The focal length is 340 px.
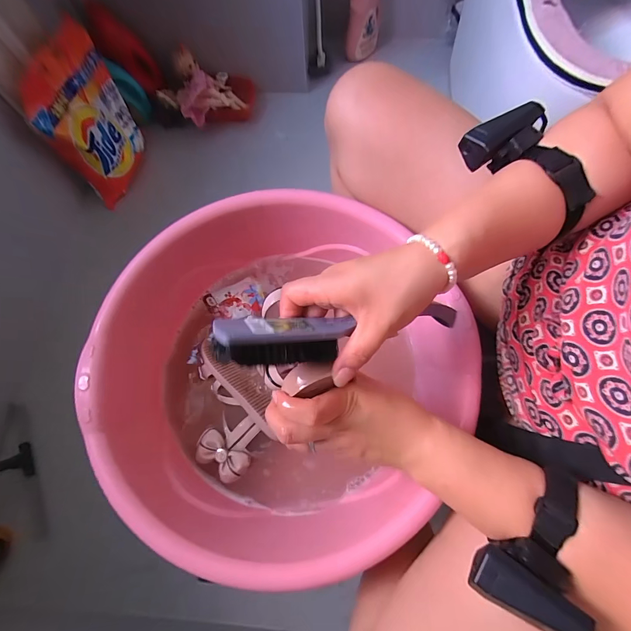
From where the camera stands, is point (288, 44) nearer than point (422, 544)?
No

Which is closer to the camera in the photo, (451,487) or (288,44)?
(451,487)

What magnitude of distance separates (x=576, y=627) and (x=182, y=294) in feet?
1.777

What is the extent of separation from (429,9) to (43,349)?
5.128 feet

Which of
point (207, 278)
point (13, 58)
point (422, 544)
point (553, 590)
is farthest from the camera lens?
point (13, 58)

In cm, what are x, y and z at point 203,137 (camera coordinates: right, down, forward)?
(-38.9, -61.8, 116.4)

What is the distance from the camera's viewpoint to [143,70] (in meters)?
1.029

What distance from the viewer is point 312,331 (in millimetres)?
256

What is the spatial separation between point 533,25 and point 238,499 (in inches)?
37.70

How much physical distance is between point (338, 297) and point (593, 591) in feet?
0.894

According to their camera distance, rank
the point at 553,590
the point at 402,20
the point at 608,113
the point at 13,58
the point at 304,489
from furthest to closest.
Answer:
1. the point at 402,20
2. the point at 13,58
3. the point at 304,489
4. the point at 608,113
5. the point at 553,590

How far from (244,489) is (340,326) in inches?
12.34

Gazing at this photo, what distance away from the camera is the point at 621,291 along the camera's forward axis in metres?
0.256

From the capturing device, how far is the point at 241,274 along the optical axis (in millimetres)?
556

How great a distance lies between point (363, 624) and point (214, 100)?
1.246 meters

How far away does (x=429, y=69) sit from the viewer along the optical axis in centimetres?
131.1

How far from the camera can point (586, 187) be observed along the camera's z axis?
271 mm

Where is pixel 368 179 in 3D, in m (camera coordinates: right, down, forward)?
(0.069, -0.175, 0.432)

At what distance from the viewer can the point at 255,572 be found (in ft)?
1.082

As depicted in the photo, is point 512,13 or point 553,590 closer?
point 553,590

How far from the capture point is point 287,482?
18.20 inches

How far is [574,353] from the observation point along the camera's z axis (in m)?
0.277

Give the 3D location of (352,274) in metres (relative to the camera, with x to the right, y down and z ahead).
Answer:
(0.028, -0.031, 0.256)
